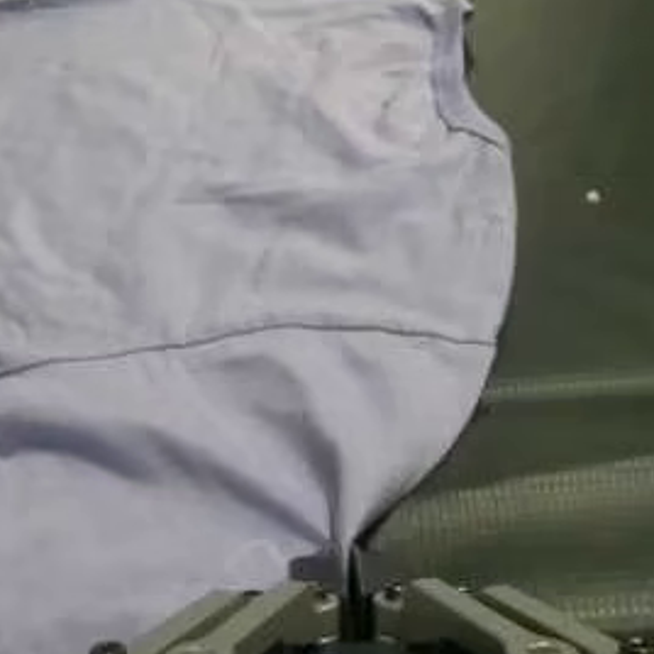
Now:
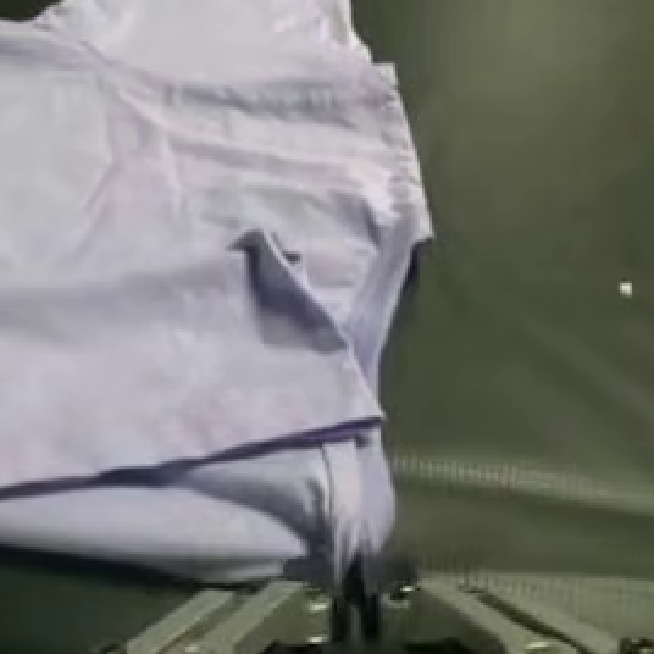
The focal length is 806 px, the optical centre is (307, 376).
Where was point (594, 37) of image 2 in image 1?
out of view
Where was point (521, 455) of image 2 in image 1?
[527, 364]
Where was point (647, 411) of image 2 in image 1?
[642, 299]
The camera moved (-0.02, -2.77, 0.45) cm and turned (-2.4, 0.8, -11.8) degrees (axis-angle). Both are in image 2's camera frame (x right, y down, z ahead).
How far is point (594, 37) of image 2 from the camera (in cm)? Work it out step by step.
Same point in image 1: out of view, so can't triangulate
Depth ≈ 46.1 cm
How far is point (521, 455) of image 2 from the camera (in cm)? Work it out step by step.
Same point in image 1: (527, 364)
Lens distortion: small
With the camera's turn undone = (527, 364) rotated by (2.4, -0.8, 11.8) degrees = (516, 375)
Parallax in y = 375 - 455 = -80 px
Pixels from centre = 375 - 376 = -1 px
Depth = (focal length · move down - pixels from centre · move ahead) / parallax = (806 · (-2.77) - (-1) · 0.45) / (-80) = (-2232.62 - (-0.45)) / (-80) = -2232.17 / (-80) = 27.9 cm
